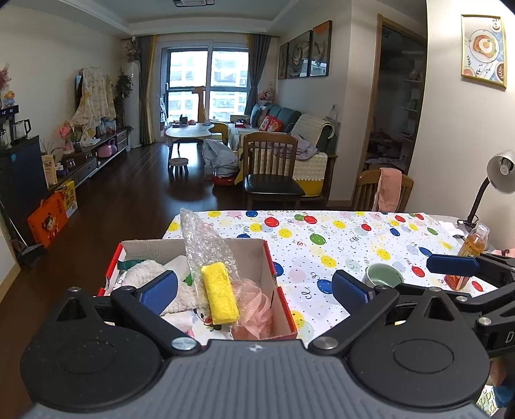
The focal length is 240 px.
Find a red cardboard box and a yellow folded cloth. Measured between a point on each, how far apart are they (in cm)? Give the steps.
Red cardboard box: at (280, 290), depth ≈ 34.2 cm
Yellow folded cloth: at (220, 296), depth ≈ 32.4 cm
Offset in the image plane ≈ 8.6 cm
Depth offset = 34.2 - 32.4 = 1.8 cm
Straight-line distance = sqrt(offset in the image plane^2 + depth offset^2) = sqrt(8.6^2 + 1.8^2) = 8.8 cm
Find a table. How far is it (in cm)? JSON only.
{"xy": [338, 238], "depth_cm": 65.8}
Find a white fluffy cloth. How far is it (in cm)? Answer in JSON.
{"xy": [145, 270], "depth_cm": 29.6}
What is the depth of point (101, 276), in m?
1.322
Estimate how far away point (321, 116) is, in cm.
245.4
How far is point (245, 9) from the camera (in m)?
2.763
